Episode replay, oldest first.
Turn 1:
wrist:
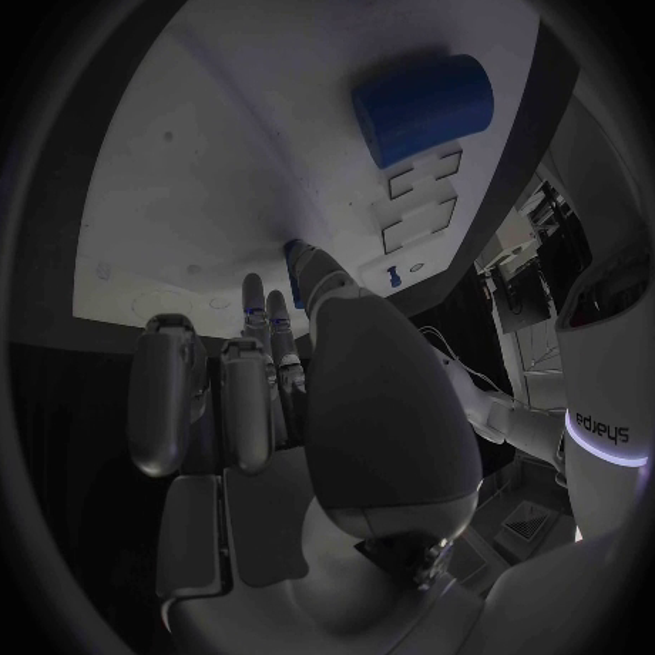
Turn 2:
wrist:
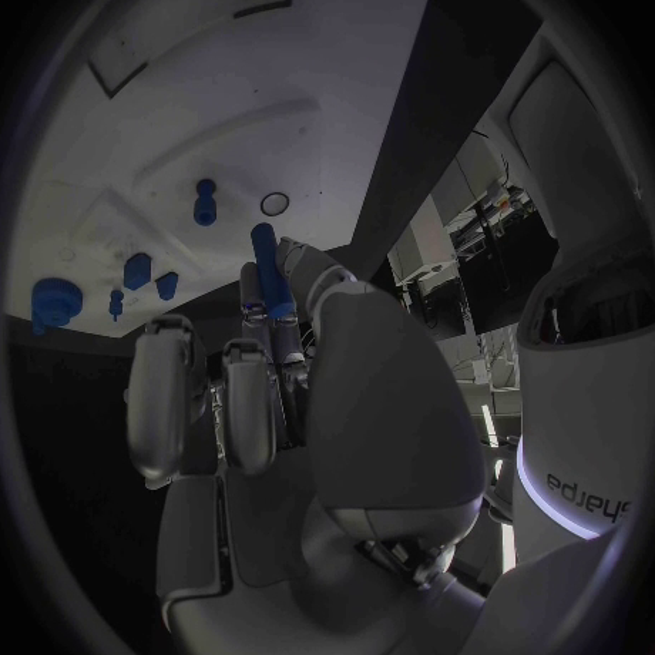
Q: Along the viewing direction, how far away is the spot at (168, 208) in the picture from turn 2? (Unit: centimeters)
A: Around 8.8 centimeters.
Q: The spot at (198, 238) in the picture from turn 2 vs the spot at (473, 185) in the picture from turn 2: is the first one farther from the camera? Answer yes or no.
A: No
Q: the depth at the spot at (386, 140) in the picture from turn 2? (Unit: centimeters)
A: 11.1 centimeters, roughly.
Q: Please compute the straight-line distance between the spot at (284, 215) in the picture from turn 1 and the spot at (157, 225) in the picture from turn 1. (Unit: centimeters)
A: I get 7.2 centimeters.
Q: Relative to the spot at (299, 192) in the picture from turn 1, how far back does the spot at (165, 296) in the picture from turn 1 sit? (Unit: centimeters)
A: 4.1 centimeters more distance.
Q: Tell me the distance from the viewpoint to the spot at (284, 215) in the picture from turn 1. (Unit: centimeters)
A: Maybe 10.6 centimeters.
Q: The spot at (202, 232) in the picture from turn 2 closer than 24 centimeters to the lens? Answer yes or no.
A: Yes
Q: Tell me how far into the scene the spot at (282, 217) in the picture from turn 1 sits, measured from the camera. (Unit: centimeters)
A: Roughly 10.6 centimeters from the viewpoint.
